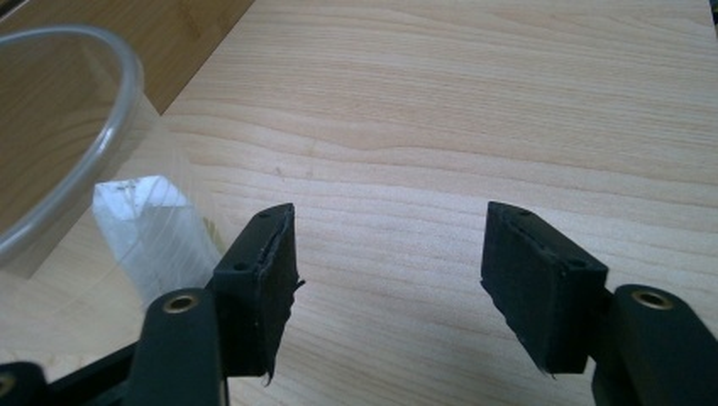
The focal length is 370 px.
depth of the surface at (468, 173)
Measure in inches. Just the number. 6.2
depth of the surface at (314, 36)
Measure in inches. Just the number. 9.0
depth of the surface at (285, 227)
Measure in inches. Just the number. 3.5
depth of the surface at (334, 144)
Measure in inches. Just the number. 7.0
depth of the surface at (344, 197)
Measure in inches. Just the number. 6.3
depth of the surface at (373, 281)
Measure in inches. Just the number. 5.4
